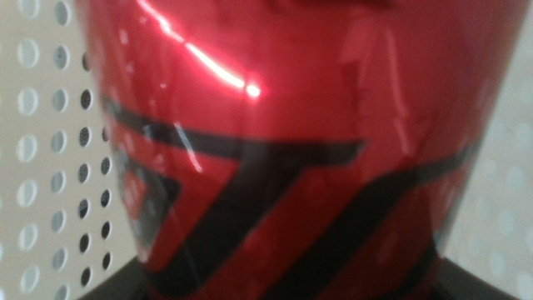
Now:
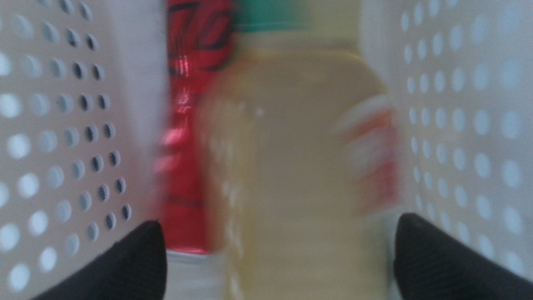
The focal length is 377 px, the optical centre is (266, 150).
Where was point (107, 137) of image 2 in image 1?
moved
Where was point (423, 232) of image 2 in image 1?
on the gripper
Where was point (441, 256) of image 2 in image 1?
on the gripper
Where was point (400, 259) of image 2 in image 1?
on the gripper
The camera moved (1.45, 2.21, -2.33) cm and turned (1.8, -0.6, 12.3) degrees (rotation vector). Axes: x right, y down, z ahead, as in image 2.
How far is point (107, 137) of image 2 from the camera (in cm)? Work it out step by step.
Match in image 1: it moved, so can't triangulate
Depth ≈ 19.8 cm
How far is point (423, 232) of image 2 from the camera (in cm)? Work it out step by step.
Match in image 1: it moves with the camera, so can't triangulate
Depth ≈ 10.2 cm
